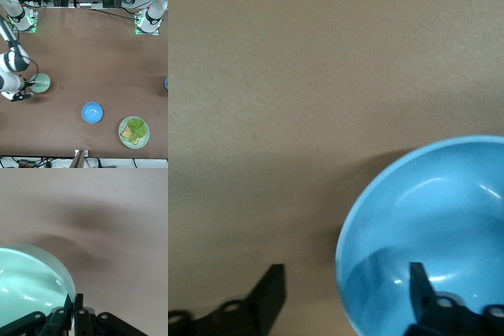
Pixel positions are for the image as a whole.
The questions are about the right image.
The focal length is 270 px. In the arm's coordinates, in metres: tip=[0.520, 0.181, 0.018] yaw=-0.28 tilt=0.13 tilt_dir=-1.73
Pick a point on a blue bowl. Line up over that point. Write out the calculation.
Blue bowl: pixel (467, 210)
Going straight down, the gripper lands at: (347, 273)
Gap right in the image: about 0.080 m
Gap up in the image: about 0.030 m
Image right, in the arm's axes = (cos(yaw), sin(yaw)) = (cos(-0.28), sin(-0.28)) = (0.961, -0.276)
Image up, in the arm's axes = (-sin(yaw), cos(yaw)) = (0.276, 0.961)
Move = gap right * image right + gap up * image up = 0.080 * (0.961, -0.276) + 0.030 * (0.276, 0.961) = (0.085, 0.007) m
Target = tip + move = (0.520, 0.181) + (0.085, 0.007) = (0.605, 0.188) m
Length of the move = sqrt(0.085^2 + 0.007^2) = 0.085 m
Lined up to begin with (within 0.02 m)? 0.085 >= 0.02, so no
